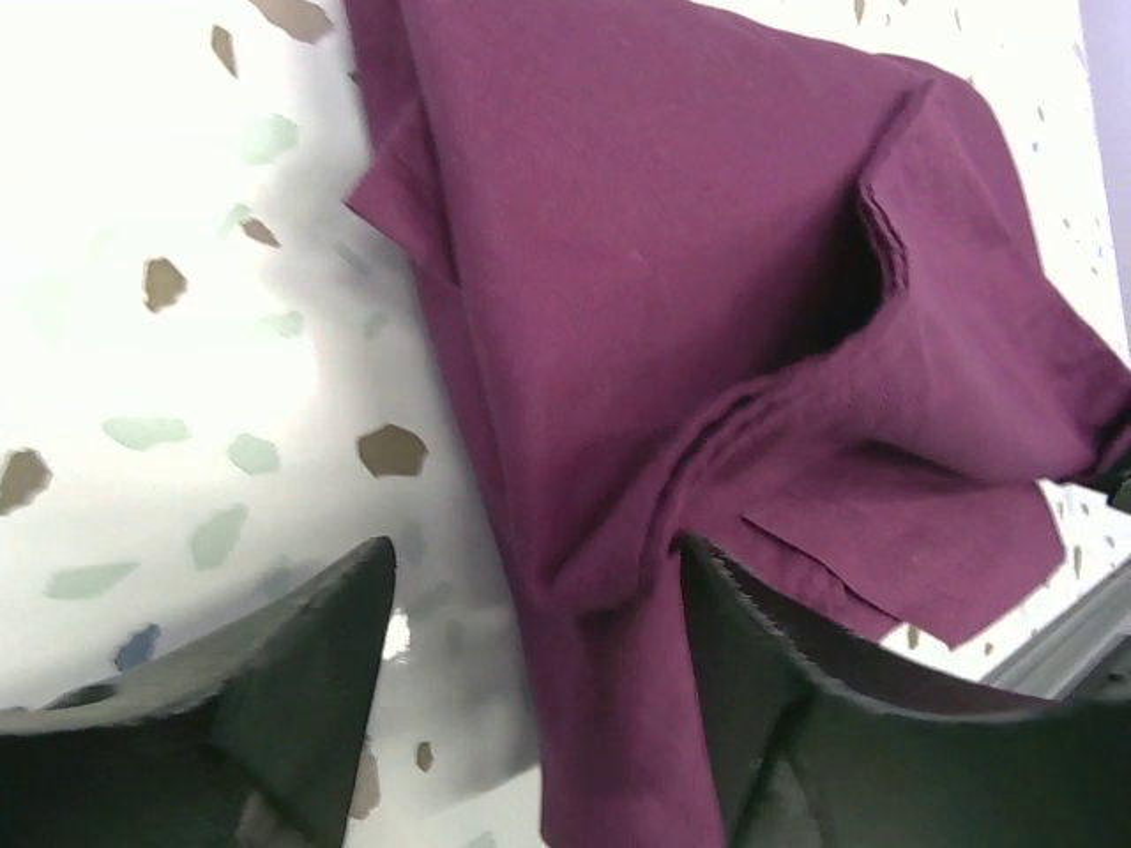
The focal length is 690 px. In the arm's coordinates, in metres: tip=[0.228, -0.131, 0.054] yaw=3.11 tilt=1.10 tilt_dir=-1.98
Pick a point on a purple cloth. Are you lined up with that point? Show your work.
Purple cloth: pixel (736, 295)
Where the gripper would land if lowered vertically: (518, 542)
Offset right in the picture ~ 0.061 m
Offset up in the picture ~ 0.066 m
Picture right, in the arm's axes = (cos(yaw), sin(yaw)) = (cos(3.11), sin(3.11)) = (-1.000, 0.032)
Picture up, in the arm's axes = (-sin(yaw), cos(yaw)) = (-0.032, -1.000)
Move = offset right * picture right + offset up * picture up = 0.061 * (-1.000, 0.032) + 0.066 * (-0.032, -1.000) = (-0.063, -0.064) m
New position = tip + move = (0.228, -0.131) + (-0.063, -0.064) = (0.165, -0.195) m
Distance to move = sqrt((-0.063)**2 + (-0.064)**2) = 0.090 m
Lined up (within 0.02 m)? 0.090 >= 0.02, so no
